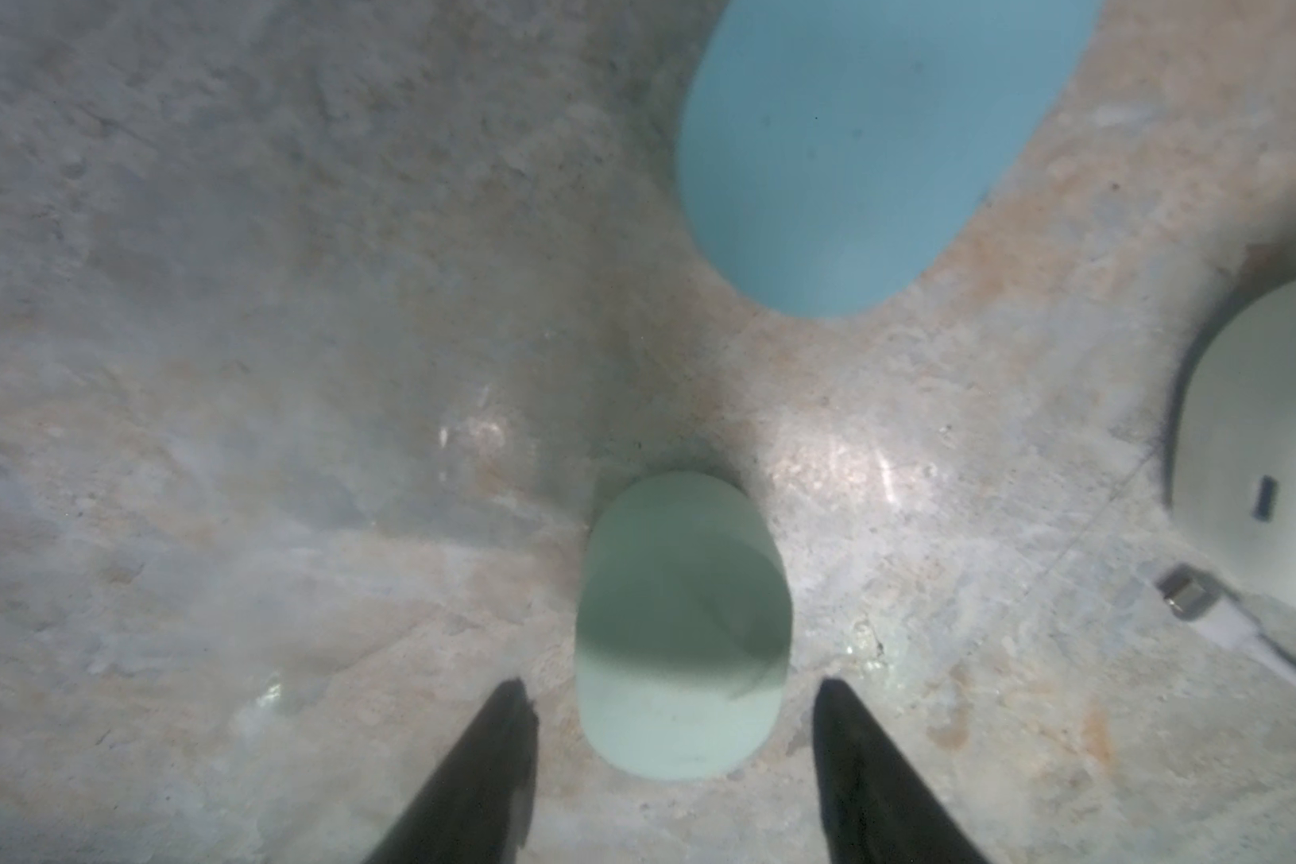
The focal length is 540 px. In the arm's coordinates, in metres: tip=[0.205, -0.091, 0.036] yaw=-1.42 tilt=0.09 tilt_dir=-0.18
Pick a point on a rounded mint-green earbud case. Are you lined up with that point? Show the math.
Rounded mint-green earbud case: at (681, 628)
Spot straight below the gripper: (669, 687)
Error right in the picture ≈ 0.002 m
Error up in the picture ≈ 0.013 m
Picture right, in the arm's axes = (cos(yaw), sin(yaw)) = (cos(-1.42), sin(-1.42)) = (0.150, -0.989)
Picture up, in the arm's axes = (-sin(yaw), cos(yaw)) = (0.989, 0.150)
Move = error right × picture right + error up × picture up = 0.002 × (0.150, -0.989) + 0.013 × (0.989, 0.150) = (0.013, 0.000) m
New position = tip + move = (0.205, -0.091) + (0.013, 0.000) = (0.218, -0.091) m
Length of the move = √(0.013² + 0.000²) = 0.013 m
Lined up (within 0.02 m)? 0.013 < 0.02, so yes
